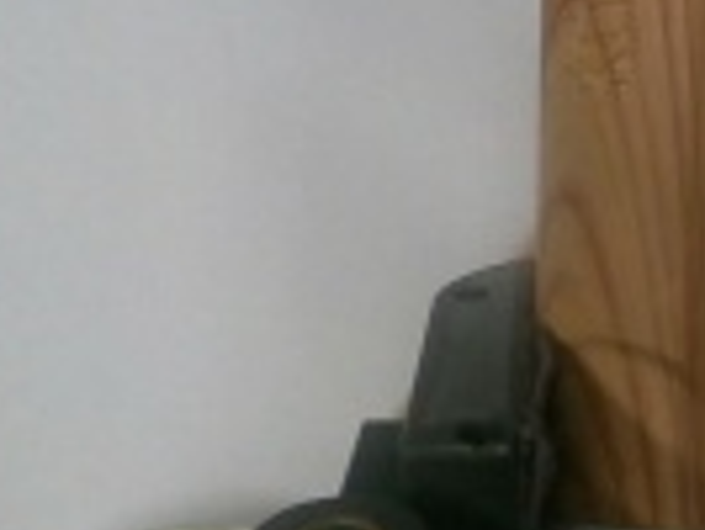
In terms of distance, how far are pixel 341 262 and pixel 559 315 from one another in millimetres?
97

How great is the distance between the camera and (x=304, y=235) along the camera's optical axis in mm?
190

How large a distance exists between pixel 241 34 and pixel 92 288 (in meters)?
0.050

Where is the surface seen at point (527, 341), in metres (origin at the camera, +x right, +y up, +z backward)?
(0.014, -0.006, -0.092)

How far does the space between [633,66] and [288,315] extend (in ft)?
0.348

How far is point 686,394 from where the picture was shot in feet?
0.284

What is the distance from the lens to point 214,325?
0.189 metres

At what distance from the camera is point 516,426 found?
7.8 centimetres

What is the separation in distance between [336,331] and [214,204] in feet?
0.102

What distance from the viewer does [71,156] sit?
0.206m

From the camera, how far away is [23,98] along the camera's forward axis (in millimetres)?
212

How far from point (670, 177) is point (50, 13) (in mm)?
155

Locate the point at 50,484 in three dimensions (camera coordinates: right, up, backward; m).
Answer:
(-0.046, -0.035, -0.188)

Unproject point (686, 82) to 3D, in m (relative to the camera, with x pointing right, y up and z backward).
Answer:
(0.026, 0.014, -0.087)

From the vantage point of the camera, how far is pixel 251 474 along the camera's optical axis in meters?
0.180

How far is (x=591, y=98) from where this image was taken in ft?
0.295

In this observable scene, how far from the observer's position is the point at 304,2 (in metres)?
0.204

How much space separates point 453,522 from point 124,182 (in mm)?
137
